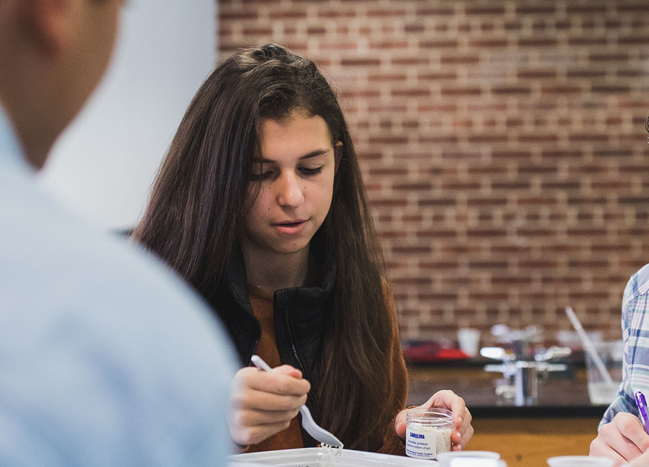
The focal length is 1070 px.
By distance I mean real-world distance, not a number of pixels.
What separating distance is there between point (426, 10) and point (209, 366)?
4.65 metres

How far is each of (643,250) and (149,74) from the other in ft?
8.52

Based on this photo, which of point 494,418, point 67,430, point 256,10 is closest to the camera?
point 67,430

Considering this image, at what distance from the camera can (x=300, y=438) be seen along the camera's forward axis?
1841 millimetres

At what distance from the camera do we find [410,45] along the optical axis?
503 centimetres

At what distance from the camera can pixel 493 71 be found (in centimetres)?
499

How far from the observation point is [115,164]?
18.2 ft

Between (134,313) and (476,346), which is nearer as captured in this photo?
(134,313)

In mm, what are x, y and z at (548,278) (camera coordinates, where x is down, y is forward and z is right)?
(207, 4928, 1043)

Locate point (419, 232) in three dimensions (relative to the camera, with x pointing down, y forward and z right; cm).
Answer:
(0, 501, 44)

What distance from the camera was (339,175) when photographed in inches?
80.0

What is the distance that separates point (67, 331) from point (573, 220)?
4.62 meters

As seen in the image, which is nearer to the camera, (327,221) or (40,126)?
(40,126)

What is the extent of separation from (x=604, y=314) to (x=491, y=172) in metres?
0.84

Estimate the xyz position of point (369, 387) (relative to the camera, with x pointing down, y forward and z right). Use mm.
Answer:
(271, 1884, 80)

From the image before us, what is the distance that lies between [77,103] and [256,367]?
112cm

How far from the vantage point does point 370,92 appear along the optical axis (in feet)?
16.5

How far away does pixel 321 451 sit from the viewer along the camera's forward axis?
4.88 ft

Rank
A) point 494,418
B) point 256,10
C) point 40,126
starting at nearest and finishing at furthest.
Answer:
point 40,126
point 494,418
point 256,10

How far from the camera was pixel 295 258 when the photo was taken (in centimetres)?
198

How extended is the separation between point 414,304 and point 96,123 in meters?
1.88

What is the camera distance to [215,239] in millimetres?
1804

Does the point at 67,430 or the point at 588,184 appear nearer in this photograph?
the point at 67,430
